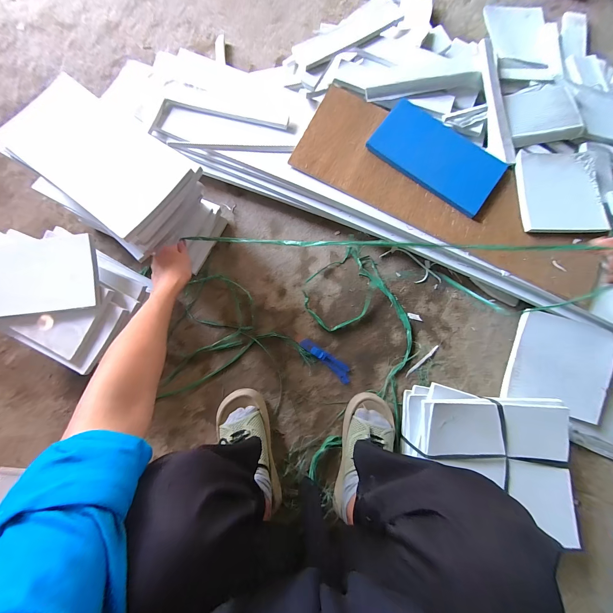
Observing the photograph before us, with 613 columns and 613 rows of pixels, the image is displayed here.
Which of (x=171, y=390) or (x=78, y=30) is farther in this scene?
(x=78, y=30)

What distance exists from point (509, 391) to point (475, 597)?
0.514 m

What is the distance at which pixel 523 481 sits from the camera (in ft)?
1.653

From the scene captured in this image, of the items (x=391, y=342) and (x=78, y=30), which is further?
(x=78, y=30)

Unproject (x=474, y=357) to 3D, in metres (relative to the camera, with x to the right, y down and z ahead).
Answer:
(0.383, 0.116, 0.596)

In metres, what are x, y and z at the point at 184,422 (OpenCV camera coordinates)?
(-0.260, 0.247, 0.557)

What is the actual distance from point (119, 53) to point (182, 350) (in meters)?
0.862

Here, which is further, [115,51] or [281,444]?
[115,51]

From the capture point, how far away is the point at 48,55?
0.723 m

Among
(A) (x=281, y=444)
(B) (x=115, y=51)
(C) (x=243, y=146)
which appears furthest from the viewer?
(B) (x=115, y=51)

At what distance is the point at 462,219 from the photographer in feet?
1.875

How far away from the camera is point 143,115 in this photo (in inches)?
23.25

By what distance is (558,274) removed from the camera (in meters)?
0.550

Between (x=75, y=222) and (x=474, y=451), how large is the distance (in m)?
0.990

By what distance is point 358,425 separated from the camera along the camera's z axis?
52.5 centimetres

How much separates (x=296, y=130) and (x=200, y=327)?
1.658 ft

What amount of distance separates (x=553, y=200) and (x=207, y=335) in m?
0.818

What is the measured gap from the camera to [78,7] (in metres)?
0.756

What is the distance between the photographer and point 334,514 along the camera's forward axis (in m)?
0.527

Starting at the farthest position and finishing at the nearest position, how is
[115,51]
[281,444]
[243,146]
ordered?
[115,51] → [243,146] → [281,444]

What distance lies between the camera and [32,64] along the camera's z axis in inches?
28.39

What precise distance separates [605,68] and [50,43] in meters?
1.551

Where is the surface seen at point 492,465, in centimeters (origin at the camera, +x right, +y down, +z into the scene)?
(35.1, 30.1, 49.4)
